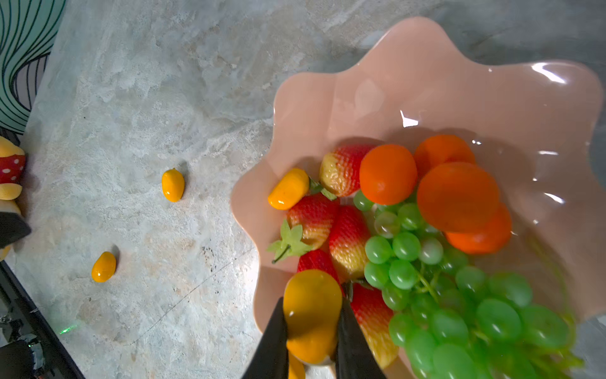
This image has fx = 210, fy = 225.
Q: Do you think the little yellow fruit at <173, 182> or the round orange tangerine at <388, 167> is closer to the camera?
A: the round orange tangerine
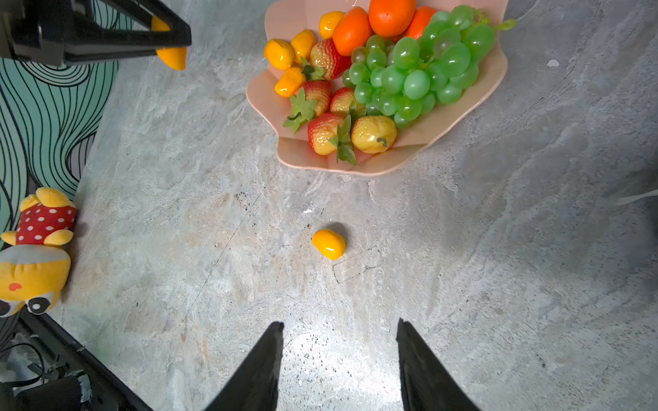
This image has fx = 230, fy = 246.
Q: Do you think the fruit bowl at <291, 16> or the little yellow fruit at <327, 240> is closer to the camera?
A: the little yellow fruit
